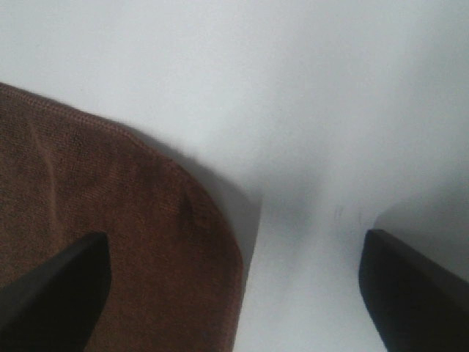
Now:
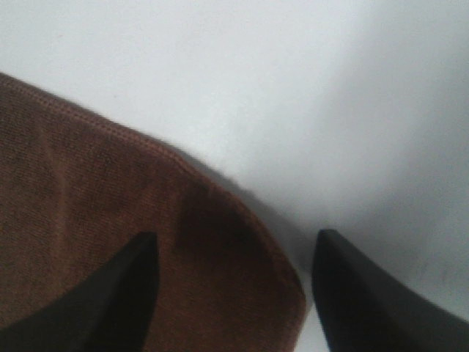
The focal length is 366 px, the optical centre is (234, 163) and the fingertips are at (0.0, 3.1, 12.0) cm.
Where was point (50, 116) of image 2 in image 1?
[35, 112]
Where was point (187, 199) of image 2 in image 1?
[143, 170]
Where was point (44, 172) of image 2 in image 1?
[38, 160]
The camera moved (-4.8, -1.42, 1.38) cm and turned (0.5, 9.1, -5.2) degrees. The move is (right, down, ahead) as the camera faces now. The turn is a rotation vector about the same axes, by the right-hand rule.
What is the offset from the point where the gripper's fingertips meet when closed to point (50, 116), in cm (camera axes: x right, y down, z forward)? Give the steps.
In image 1: (35, 112)
Lens distortion: small
With the camera's turn undone = (35, 112) rotated by (-0.5, -9.1, 5.2) degrees = (-42, 87)
Parallax in x = -42 − 50 = -92 px
Pixels from centre = -42 − 234 = -276 px
Depth = (focal length × move right − pixels from centre × move ahead) ÷ parallax = (366 × (-4.8) − (-276) × 1.38) ÷ (-92) = (-1756.8 − (-380.88)) ÷ (-92) = -1375.92 ÷ (-92) = 15.0 cm
Right of the camera = (x − centre x) × depth ÷ focal length = (50 − 234) × 15.0 ÷ 366 = -7.5 cm
Down from the camera = (y − centre y) × depth ÷ focal length = (116 − 163) × 15.0 ÷ 366 = -1.9 cm
Offset = (right, down, depth) − fingertips = (-7.5, -1.9, 15.0) − (0.0, 3.1, 12.0) = (-7.5, -5.0, 3.0) cm
Between the fingers? no
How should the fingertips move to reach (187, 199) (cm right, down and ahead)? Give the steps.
In image 1: (143, 170)
Lens distortion: small
With the camera's turn undone = (143, 170) rotated by (-0.5, -9.1, 5.2) degrees = (78, 162)
Parallax in x = 78 − 187 = -109 px
Pixels from centre = 78 − 234 = -156 px
Depth = (focal length × move right − pixels from centre × move ahead) ÷ parallax = (366 × (-4.8) − (-156) × 1.38) ÷ (-109) = (-1756.8 − (-215.28)) ÷ (-109) = -1541.52 ÷ (-109) = 14.1 cm
Right of the camera = (x − centre x) × depth ÷ focal length = (187 − 234) × 14.1 ÷ 366 = -1.8 cm
Down from the camera = (y − centre y) × depth ÷ focal length = (199 − 163) × 14.1 ÷ 366 = 1.4 cm
Offset = (right, down, depth) − fingertips = (-1.8, 1.4, 14.1) − (0.0, 3.1, 12.0) = (-1.8, -1.7, 2.1) cm
Between the fingers? no
